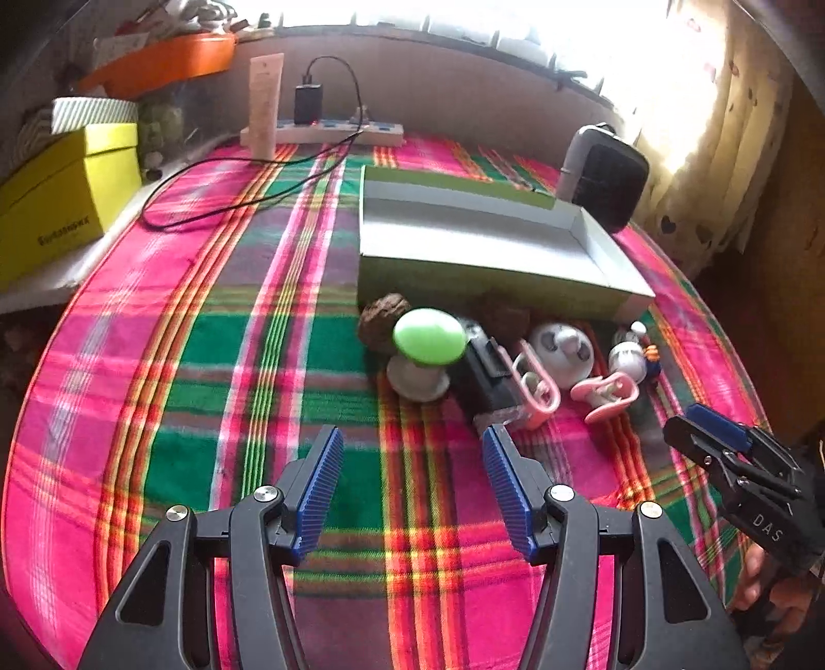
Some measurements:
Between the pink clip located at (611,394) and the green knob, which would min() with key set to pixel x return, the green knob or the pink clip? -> the green knob
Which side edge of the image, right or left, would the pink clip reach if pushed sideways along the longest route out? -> left
